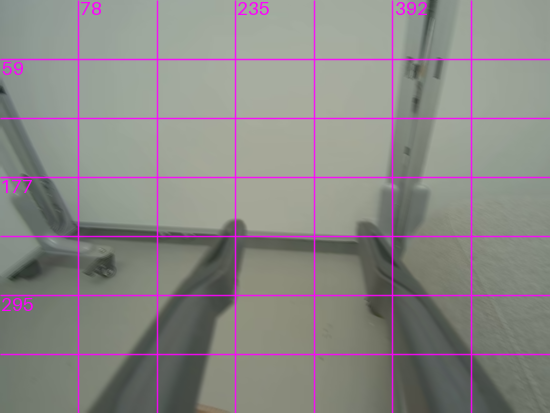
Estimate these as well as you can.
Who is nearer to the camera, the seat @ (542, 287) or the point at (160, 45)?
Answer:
the seat @ (542, 287)
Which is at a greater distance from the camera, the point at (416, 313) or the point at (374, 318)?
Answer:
the point at (374, 318)
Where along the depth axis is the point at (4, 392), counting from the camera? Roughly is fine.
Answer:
54 centimeters
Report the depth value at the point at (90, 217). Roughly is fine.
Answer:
89 centimeters
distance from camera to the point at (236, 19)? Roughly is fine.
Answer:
54 centimeters
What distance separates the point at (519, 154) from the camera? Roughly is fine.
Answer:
55 centimeters
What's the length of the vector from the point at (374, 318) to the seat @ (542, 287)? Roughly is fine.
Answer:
41 centimeters
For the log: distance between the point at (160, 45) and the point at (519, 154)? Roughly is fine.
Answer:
79 centimeters
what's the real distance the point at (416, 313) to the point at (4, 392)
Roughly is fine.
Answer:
81 centimeters
